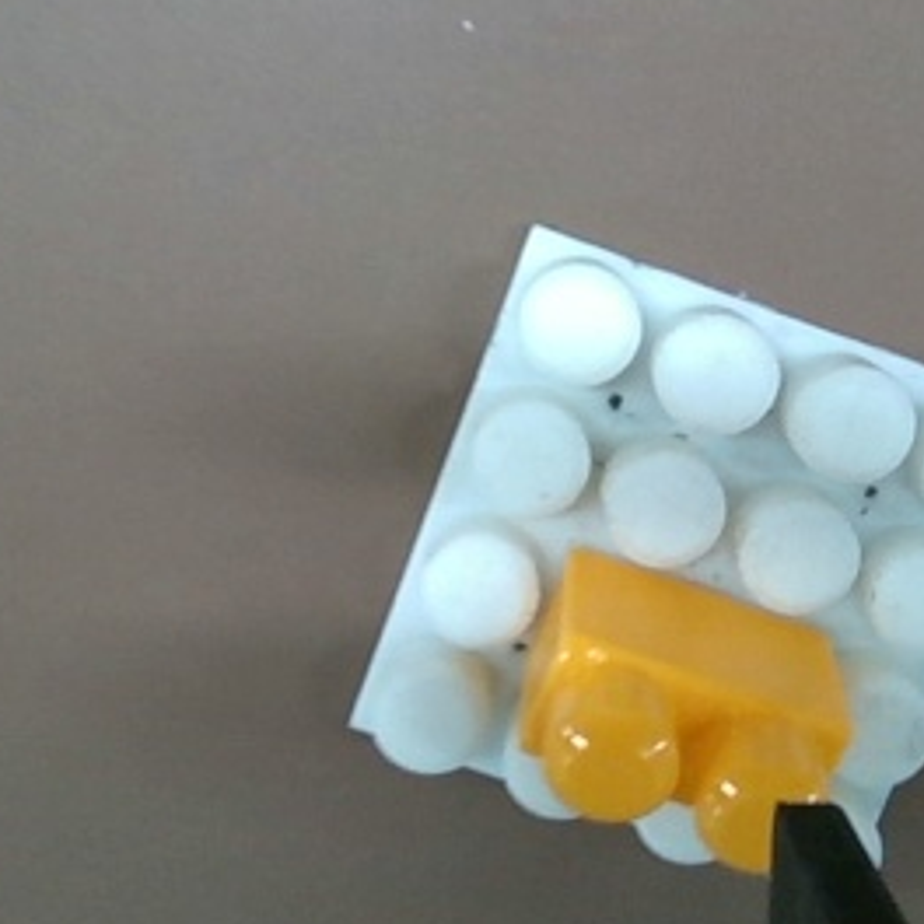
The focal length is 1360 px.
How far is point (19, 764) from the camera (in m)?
0.334
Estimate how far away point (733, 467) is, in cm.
30.7
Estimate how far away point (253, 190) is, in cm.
31.1
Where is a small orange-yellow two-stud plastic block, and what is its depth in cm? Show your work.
Location: (666, 687)
Edge pixels: (530, 662), (835, 766)
Span in the image = sqrt((835 - 530)**2 + (766 - 662)**2) = 322 px
Real span ~ 6.4 cm
Depth = focal length * real span / span in the image = 1360 * 6.4 / 322 = 27.0 cm
